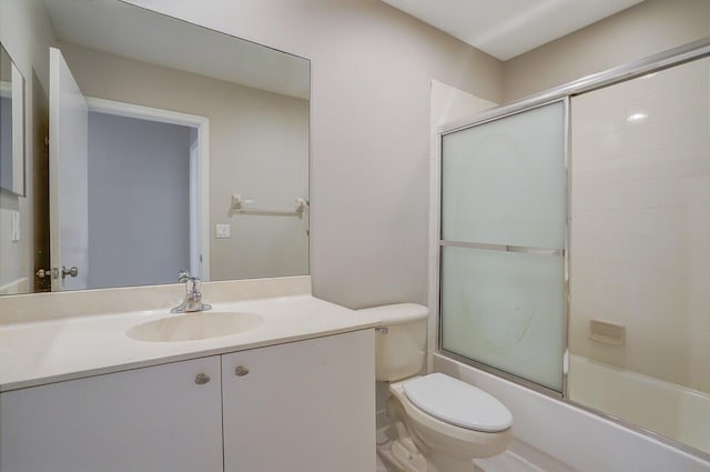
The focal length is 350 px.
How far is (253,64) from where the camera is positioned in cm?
150

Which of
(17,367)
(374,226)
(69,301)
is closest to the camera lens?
(17,367)

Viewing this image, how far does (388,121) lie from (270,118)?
67 centimetres

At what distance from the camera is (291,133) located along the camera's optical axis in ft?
5.23

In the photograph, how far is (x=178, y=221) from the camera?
53.9 inches

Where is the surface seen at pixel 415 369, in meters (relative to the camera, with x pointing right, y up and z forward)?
(0.30, -0.66, 1.71)

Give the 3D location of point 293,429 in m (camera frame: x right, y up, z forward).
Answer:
(-0.18, -0.56, 1.01)

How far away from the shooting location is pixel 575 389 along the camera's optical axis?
1.95 m

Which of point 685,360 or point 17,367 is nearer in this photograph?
point 17,367

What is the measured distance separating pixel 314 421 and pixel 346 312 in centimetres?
38

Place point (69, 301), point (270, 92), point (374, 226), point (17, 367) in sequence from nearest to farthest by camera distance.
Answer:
point (17, 367)
point (69, 301)
point (270, 92)
point (374, 226)

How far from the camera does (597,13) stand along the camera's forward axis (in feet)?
6.46

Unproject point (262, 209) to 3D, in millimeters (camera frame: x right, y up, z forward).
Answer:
(-412, 118, 1544)

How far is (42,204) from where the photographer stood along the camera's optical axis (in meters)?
1.11

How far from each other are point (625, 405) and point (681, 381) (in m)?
0.29

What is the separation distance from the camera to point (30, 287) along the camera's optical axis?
3.59 ft

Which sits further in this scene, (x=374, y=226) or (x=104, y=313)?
(x=374, y=226)

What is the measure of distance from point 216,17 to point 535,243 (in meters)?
1.70

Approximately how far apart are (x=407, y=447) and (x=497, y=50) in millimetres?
2470

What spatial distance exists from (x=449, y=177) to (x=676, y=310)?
1339 mm

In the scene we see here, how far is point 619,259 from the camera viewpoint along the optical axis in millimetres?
1991

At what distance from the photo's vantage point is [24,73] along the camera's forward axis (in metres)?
1.07
